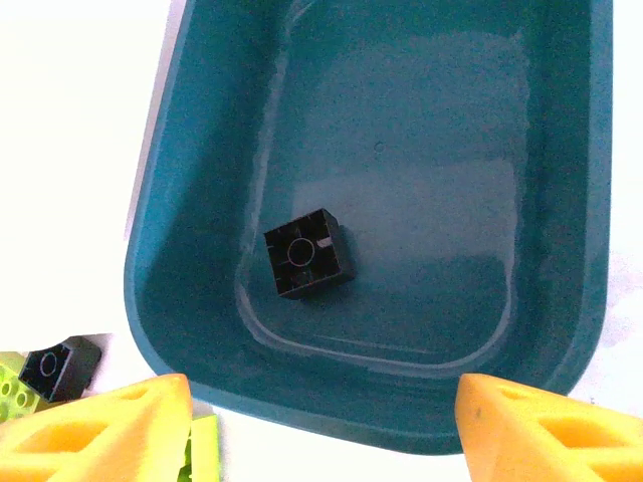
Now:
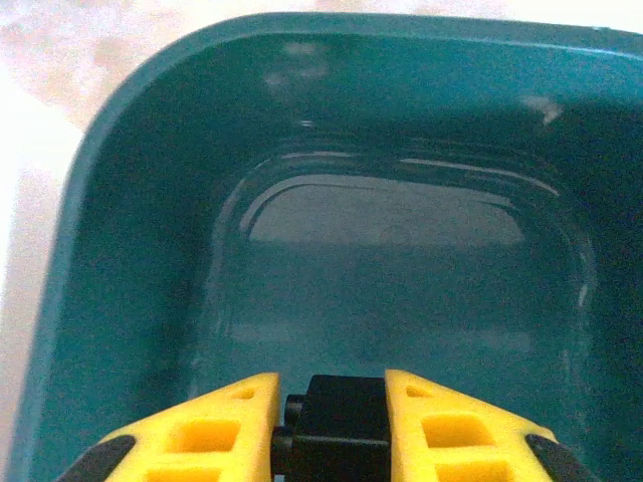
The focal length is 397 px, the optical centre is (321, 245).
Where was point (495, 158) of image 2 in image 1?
out of view
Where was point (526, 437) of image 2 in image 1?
on the gripper
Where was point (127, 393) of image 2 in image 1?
[226, 86]
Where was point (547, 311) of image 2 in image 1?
[501, 25]
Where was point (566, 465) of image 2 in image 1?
on the gripper
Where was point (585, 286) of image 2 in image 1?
out of view
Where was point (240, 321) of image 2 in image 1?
[296, 81]
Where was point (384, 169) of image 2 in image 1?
out of view
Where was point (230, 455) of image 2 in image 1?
on the gripper
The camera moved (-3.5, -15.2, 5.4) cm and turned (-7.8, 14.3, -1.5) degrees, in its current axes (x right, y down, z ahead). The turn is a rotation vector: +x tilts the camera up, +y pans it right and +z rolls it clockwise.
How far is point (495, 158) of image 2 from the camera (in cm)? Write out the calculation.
Match in image 1: out of view, so can't triangulate
Estimated depth ≈ 12.9 cm
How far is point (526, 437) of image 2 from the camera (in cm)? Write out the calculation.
Match in image 1: it moves with the camera, so can't triangulate
Estimated depth ≈ 6.3 cm
